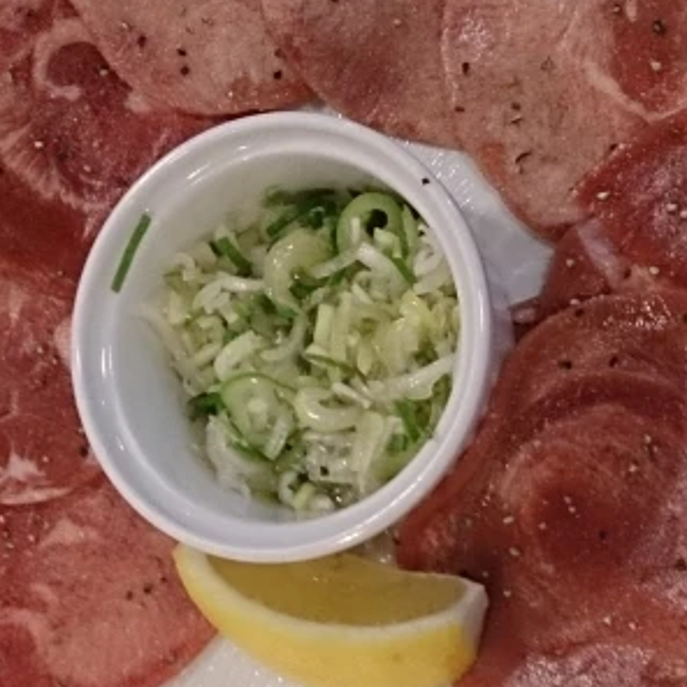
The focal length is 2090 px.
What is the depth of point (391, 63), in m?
0.414
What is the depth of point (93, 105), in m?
0.438
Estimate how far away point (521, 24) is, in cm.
40.2
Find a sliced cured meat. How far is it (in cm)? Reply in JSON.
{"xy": [651, 528], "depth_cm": 39.1}
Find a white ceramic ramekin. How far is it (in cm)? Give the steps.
Position in the image: (152, 384)
Edges: (189, 541), (314, 114)
Apparent size = √((314 - 189)² + (541 - 114)²) = 445 px
Real size ≈ 8.7 cm
Depth = focal length · real size / apparent size = 2090 · 8.7 / 445 = 40.9 cm
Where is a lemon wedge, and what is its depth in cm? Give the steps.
Position in the image: (342, 620)
Edges: (186, 590), (474, 646)
Apparent size = √((474 - 186)² + (646 - 590)²) = 293 px
Real size ≈ 5.5 cm
Depth = focal length · real size / apparent size = 2090 · 5.5 / 293 = 39.2 cm
